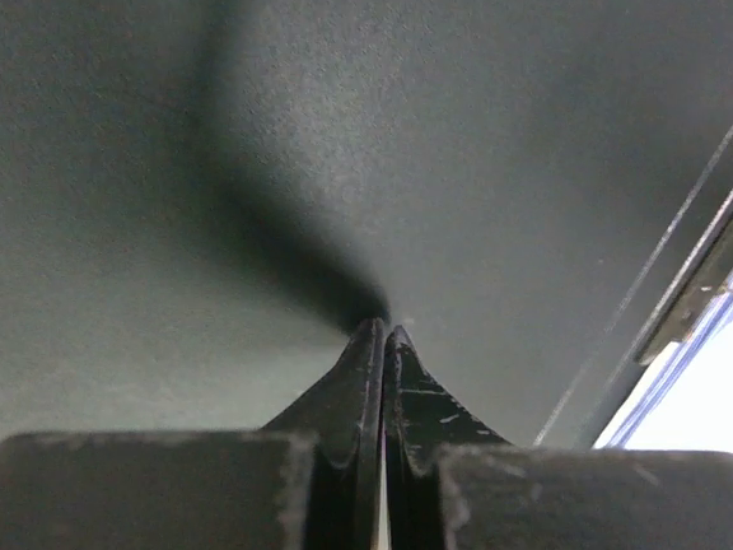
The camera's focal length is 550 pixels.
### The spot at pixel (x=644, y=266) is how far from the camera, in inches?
7.4 inches

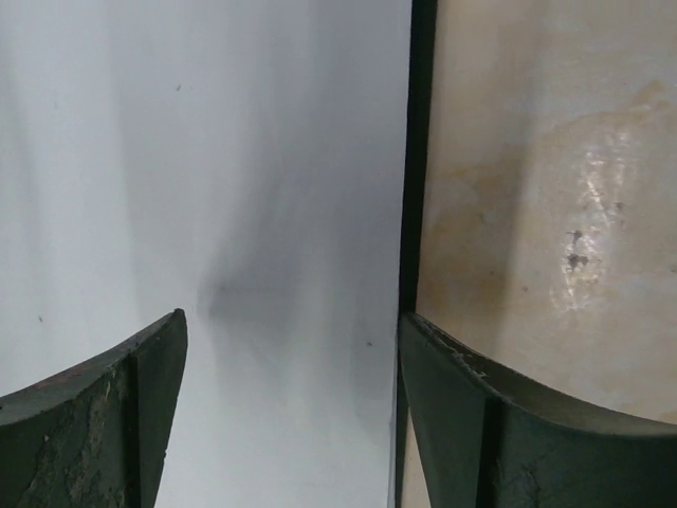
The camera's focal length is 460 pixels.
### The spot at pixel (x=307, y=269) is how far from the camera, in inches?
6.3 inches

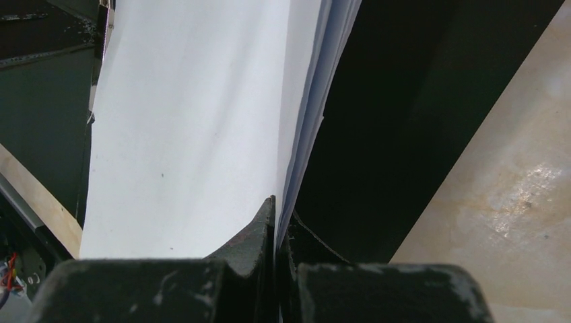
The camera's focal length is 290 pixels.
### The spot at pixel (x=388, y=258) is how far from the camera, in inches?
5.5 inches

